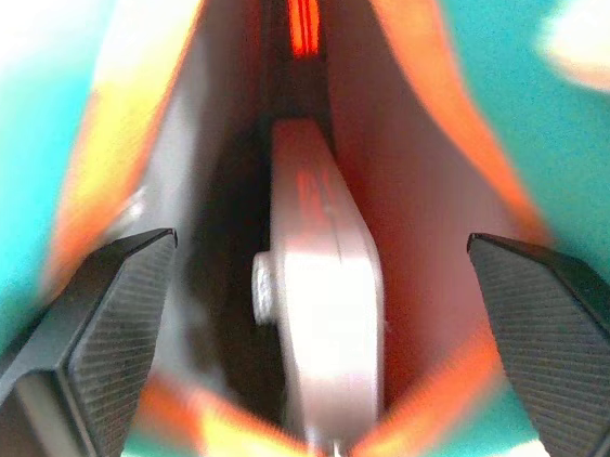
Behind pixel (28, 240), at a greater camera distance, sits pixel (184, 432), by 3.7 centimeters.
Relative to the camera, pixel (602, 263) sits at a depth of 7.6 centimeters.
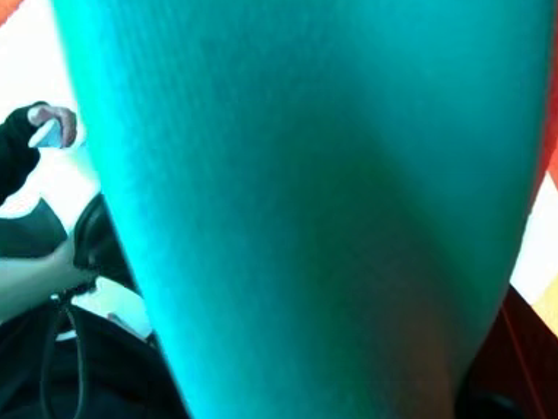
Relative to the camera, pixel (474, 56) sits at a depth of 5.2 centimeters.
